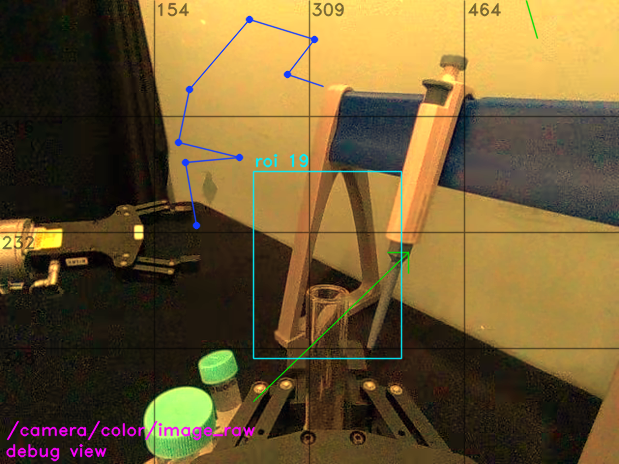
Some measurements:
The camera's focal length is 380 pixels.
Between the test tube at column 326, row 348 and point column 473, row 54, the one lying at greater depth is point column 473, row 54.
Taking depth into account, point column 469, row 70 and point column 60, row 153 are 88 centimeters apart.
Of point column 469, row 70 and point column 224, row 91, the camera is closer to point column 469, row 70.
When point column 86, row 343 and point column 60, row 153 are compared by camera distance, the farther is point column 60, row 153.
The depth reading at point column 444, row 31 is 38 centimeters.
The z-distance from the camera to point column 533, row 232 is 37 centimeters.
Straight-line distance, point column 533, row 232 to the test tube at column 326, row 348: 32 centimeters.
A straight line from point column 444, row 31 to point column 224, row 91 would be 44 centimeters long.
